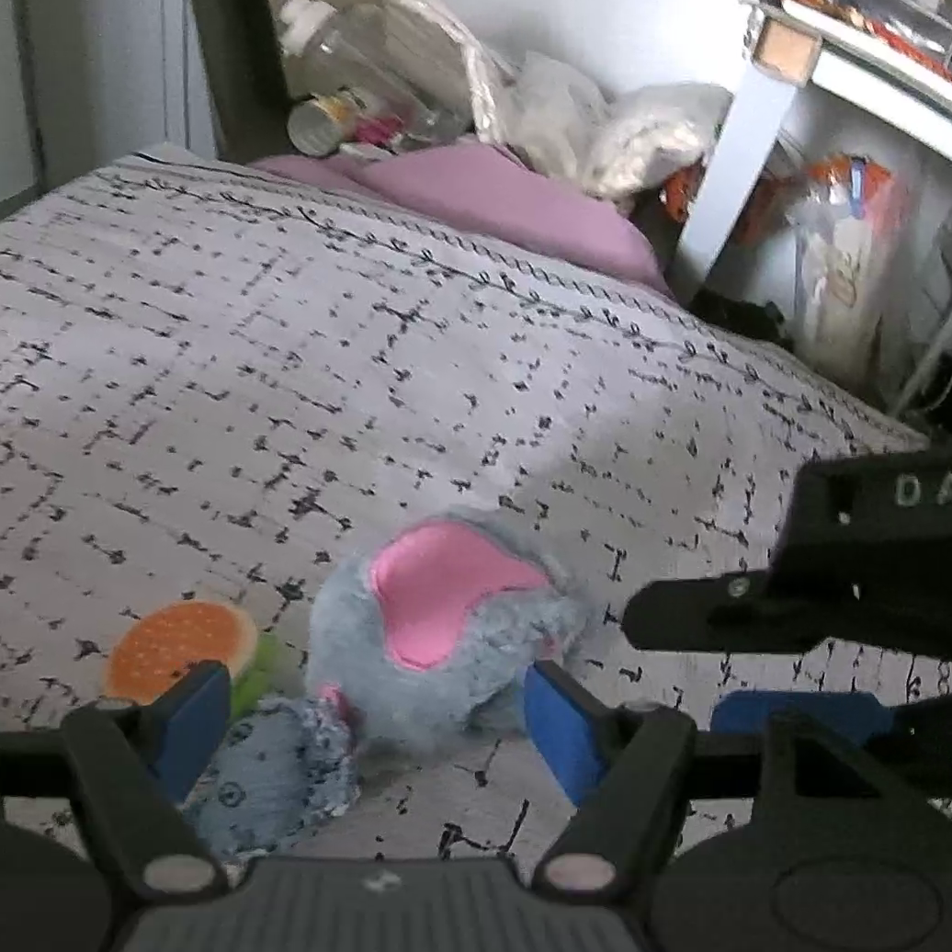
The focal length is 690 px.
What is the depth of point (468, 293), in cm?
41.9
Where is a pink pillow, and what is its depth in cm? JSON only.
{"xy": [480, 193], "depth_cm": 52.1}
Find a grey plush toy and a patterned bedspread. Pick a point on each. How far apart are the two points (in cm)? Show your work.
Grey plush toy: pixel (436, 622), depth ≈ 19.2 cm
Patterned bedspread: pixel (297, 376), depth ≈ 36.2 cm
Gap across the image ≈ 12.1 cm
Depth gap = 36.2 - 19.2 = 17.0 cm
Straight-line distance = sqrt(gap across the image^2 + depth gap^2) = sqrt(12.1^2 + 17.0^2) = 20.9 cm
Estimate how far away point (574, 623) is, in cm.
19.4
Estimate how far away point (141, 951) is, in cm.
4.7
